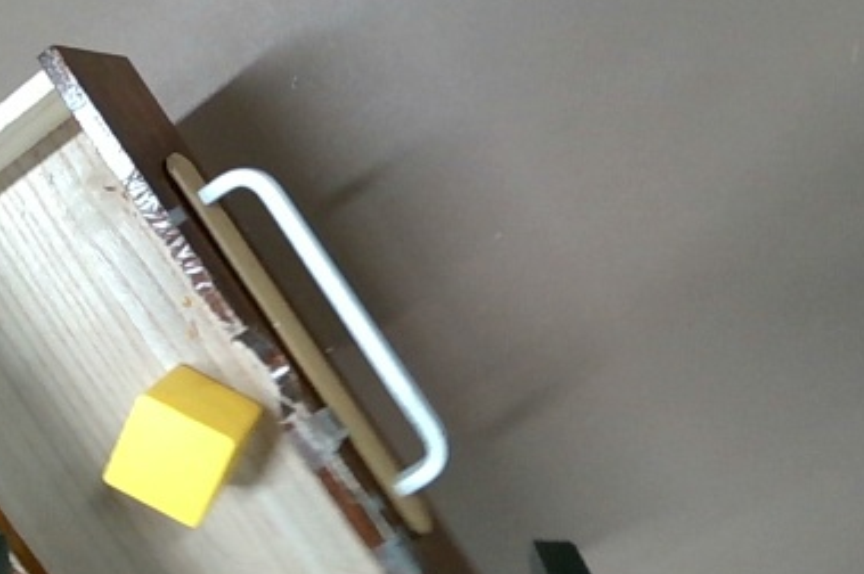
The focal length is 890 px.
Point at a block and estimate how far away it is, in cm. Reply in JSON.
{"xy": [181, 443], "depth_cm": 39.8}
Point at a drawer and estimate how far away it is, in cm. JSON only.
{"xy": [39, 272], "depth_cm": 45.1}
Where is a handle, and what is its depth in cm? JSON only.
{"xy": [418, 477], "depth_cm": 39.8}
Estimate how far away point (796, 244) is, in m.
0.485
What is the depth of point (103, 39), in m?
0.549
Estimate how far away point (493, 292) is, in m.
0.526
